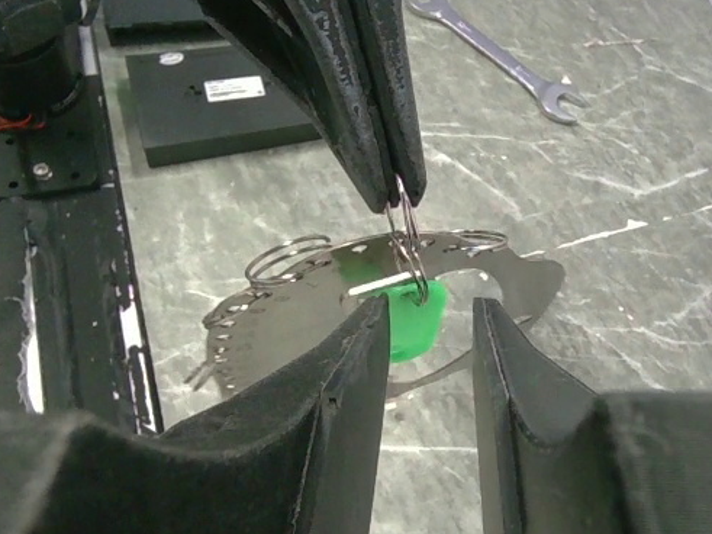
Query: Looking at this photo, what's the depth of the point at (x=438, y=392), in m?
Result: ~0.464 metres
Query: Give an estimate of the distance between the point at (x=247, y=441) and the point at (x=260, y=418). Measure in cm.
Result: ~1.2 centimetres
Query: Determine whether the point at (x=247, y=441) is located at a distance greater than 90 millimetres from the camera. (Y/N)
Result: N
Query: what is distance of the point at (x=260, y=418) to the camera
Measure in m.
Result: ~0.082 metres
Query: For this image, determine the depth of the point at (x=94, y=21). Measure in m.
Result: ~0.591 metres
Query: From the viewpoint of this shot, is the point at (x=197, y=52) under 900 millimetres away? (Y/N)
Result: Y
